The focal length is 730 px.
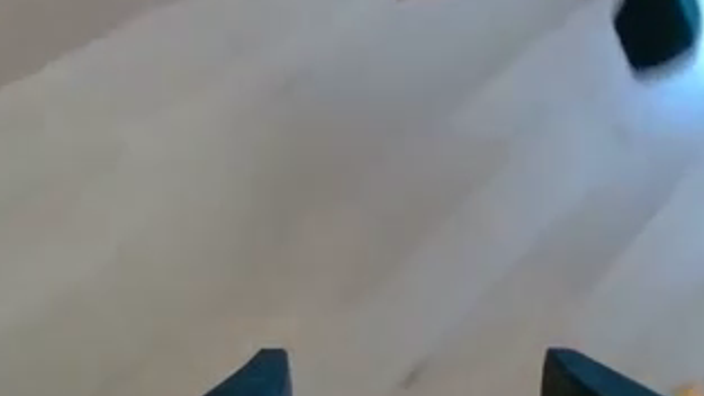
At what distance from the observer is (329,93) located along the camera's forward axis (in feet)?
1.406

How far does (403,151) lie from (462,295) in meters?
0.091

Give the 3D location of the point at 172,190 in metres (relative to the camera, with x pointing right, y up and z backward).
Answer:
(-0.091, 0.004, -0.366)

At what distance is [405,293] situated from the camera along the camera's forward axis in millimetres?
400

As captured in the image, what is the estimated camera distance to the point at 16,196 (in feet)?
1.095

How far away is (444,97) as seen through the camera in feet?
1.522

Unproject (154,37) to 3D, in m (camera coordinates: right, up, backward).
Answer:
(-0.106, 0.085, -0.395)

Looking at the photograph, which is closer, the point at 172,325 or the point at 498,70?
the point at 172,325

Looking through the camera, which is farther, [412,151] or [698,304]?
[698,304]

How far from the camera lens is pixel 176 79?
0.391 meters

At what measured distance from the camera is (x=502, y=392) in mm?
401

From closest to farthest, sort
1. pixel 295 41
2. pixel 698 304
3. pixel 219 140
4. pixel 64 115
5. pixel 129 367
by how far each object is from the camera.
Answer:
pixel 129 367
pixel 64 115
pixel 219 140
pixel 295 41
pixel 698 304

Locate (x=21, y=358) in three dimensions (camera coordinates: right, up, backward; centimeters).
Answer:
(-14.4, -7.0, -30.8)

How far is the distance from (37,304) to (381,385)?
0.172 meters

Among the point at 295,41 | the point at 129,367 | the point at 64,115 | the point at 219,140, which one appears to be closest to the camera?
the point at 129,367

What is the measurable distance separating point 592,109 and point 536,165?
7.6 cm

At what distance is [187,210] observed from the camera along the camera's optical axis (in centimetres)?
36.6

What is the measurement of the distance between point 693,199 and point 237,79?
338mm

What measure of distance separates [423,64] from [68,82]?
0.701 ft

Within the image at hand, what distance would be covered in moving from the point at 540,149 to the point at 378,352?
18.7cm

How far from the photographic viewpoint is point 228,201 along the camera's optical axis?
377 millimetres

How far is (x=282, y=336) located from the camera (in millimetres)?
361

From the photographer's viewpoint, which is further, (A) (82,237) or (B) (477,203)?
(B) (477,203)
